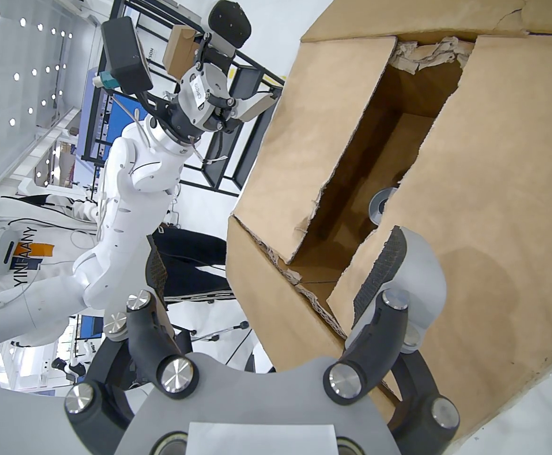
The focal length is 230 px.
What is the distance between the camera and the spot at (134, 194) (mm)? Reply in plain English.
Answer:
The spot at (134, 194) lies at roughly 379 mm from the camera.
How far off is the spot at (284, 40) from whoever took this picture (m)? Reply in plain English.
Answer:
The camera is separated from the spot at (284, 40) by 1.609 m.
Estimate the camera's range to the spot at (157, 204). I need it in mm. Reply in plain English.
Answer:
The estimated depth of the spot at (157, 204) from the camera is 424 mm.
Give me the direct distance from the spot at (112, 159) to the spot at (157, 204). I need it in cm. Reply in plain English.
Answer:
In the real scene, the spot at (112, 159) and the spot at (157, 204) are separated by 10.9 cm, point to point.
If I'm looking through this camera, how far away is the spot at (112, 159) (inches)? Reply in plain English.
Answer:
Measured from the camera, the spot at (112, 159) is 13.4 in away.
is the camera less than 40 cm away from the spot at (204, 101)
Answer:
yes
